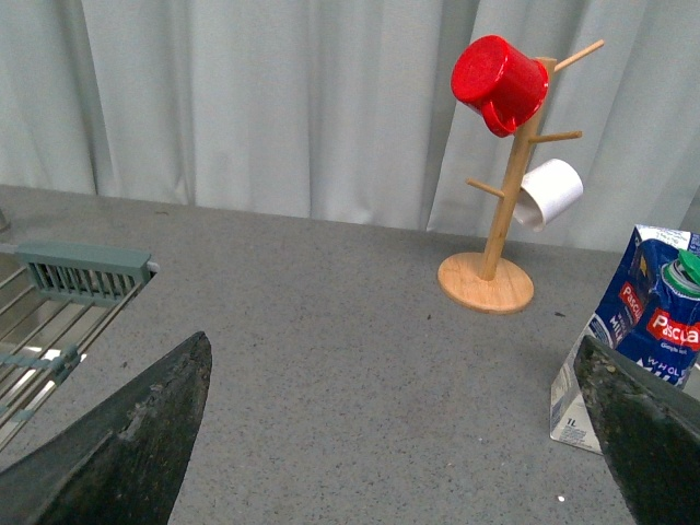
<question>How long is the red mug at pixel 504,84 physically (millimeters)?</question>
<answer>It's about 93 millimeters long.</answer>
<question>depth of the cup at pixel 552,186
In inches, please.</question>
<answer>It's about 20.3 inches away.</answer>
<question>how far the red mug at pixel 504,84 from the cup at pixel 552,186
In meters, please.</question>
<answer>roughly 0.165 meters</answer>
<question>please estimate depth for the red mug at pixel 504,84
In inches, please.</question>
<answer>15.9 inches or so.</answer>
